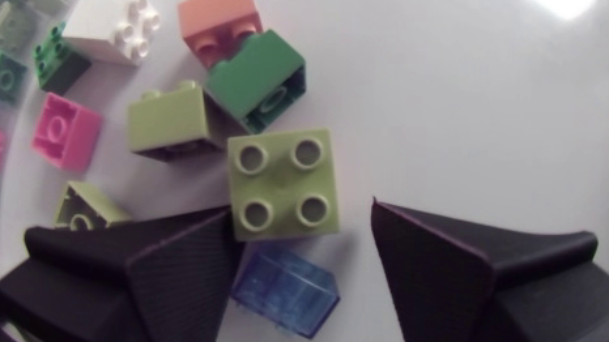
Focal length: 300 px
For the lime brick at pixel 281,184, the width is thirty millimetres.
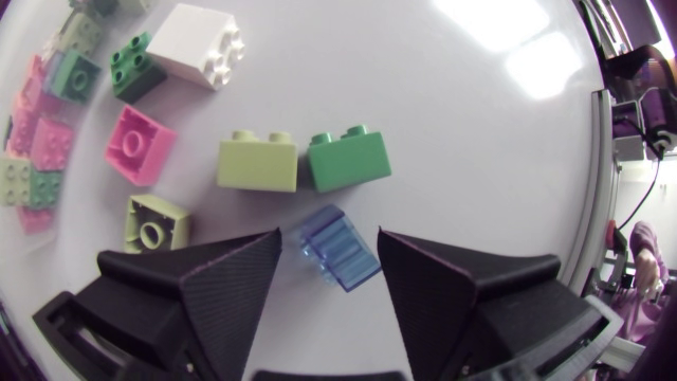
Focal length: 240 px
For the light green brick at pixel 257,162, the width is twenty millimetres.
